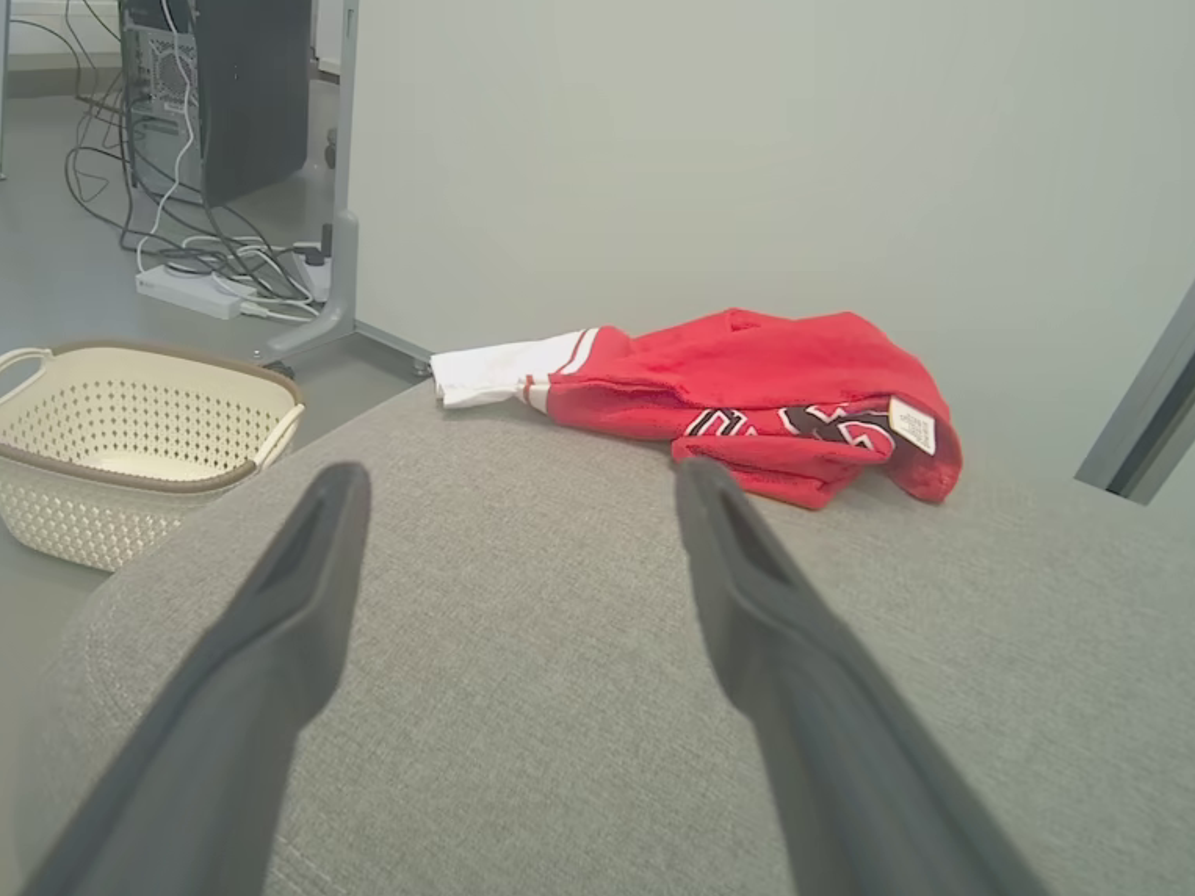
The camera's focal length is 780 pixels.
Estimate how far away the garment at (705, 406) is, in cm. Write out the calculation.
Actual size ≈ 28.0 cm
Endpoints: (439, 399), (951, 413)
Size in pixels = √((951 − 439)² + (413 − 399)²) = 512 px
Distance = focal length × actual size / size in pixels = 780 × 28.0 / 512 = 42.7 cm
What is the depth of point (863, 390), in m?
0.42
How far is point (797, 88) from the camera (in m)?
0.77
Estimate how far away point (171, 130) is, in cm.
162.7
